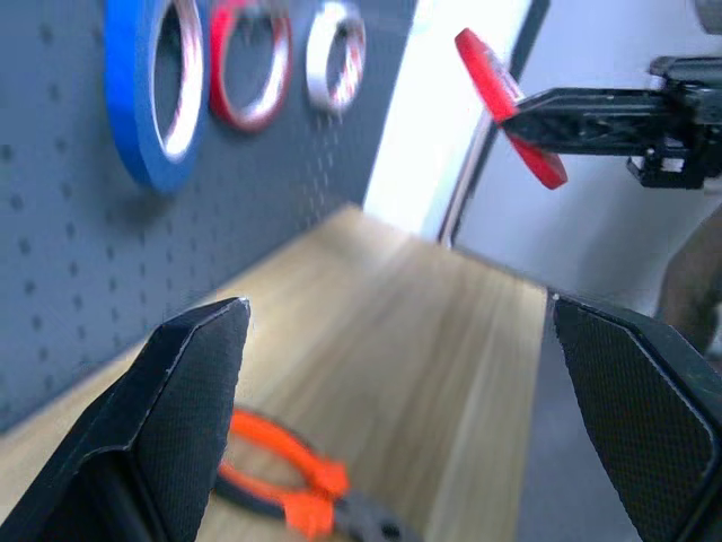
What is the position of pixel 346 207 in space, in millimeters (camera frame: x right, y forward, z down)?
(-18, 595, -86)

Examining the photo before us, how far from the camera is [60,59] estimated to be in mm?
197

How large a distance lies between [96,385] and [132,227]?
10.8 cm

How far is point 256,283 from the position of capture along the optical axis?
413 mm

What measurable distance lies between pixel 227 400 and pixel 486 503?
263mm

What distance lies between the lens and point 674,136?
0.220 meters

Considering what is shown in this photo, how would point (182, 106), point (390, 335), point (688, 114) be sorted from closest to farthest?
point (688, 114) < point (182, 106) < point (390, 335)

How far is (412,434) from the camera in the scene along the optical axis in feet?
1.063

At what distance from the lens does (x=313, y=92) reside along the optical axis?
0.402 m

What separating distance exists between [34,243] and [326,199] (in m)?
0.362

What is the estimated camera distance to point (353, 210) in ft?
1.937

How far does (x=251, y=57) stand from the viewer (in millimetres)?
307

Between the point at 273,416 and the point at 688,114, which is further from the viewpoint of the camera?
the point at 273,416

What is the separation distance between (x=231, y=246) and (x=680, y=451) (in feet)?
1.262

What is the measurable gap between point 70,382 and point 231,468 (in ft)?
0.407

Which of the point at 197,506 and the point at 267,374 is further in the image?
the point at 267,374

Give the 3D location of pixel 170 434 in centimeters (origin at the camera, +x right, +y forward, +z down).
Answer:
(-2.8, 6.5, 2.4)

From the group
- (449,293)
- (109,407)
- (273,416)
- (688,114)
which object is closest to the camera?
(109,407)

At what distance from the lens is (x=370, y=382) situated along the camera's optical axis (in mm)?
355

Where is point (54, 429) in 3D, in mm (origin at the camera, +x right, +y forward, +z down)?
(-181, 260, 93)

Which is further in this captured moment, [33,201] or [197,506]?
[33,201]

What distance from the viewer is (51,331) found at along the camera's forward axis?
26.2 centimetres

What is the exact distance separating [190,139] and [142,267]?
0.105 meters
